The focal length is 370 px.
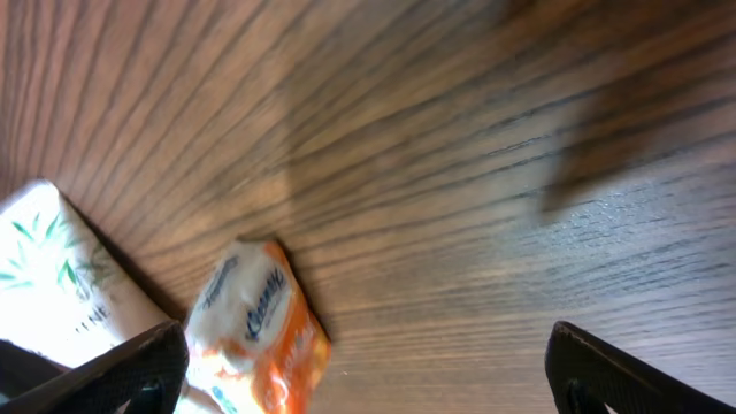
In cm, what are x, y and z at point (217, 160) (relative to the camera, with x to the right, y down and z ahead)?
(-5.5, -1.7, 14.0)

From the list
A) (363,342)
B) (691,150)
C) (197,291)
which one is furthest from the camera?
(197,291)

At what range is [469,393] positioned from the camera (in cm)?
17.5

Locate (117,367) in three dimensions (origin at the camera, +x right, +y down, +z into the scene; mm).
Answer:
(-47, 31, 70)

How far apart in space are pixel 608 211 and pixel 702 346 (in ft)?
0.195

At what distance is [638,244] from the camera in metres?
0.102

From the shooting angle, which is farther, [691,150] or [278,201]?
[278,201]

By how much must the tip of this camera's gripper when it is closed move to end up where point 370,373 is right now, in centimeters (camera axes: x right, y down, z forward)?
(0.3, 5.3, 10.0)

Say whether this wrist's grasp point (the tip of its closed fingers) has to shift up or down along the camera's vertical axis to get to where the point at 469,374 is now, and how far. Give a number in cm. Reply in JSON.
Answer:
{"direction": "down", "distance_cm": 4.0}

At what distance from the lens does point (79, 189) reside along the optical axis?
7.33 inches

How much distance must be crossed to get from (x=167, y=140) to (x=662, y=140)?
15.7 centimetres

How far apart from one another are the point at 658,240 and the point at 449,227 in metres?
0.056

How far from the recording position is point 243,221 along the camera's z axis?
15.6cm

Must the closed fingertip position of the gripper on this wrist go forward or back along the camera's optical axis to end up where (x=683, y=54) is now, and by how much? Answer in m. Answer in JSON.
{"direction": "back", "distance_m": 0.020}

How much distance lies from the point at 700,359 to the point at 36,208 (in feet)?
0.939

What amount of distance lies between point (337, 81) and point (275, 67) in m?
0.020

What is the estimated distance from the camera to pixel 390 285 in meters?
0.148

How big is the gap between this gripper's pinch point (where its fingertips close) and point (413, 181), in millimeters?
50

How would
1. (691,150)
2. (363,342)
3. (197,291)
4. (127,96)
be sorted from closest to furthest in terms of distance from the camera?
(691,150) < (127,96) < (363,342) < (197,291)

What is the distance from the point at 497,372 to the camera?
0.517 ft

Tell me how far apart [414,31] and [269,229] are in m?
0.096

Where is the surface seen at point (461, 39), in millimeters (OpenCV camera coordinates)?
(23, -39, 88)

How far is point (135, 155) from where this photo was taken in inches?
6.12

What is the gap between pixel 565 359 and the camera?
87mm

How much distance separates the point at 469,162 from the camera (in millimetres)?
106

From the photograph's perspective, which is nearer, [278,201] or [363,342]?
[278,201]

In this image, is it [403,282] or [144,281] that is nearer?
[403,282]
